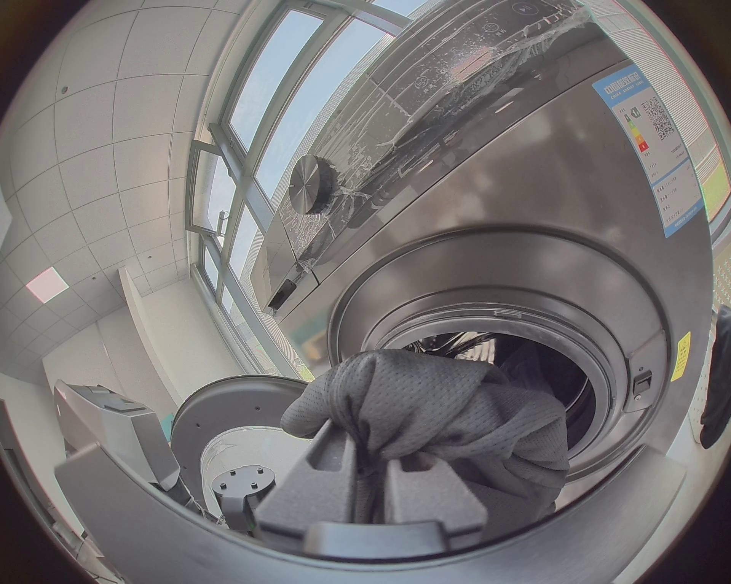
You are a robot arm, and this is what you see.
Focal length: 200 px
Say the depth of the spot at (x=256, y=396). 26.8 cm
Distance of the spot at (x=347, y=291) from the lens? 22.3 cm
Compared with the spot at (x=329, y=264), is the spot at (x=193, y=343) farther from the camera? yep
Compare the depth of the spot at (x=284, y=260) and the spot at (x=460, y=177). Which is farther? the spot at (x=284, y=260)
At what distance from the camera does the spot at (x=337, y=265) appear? 21.0 cm
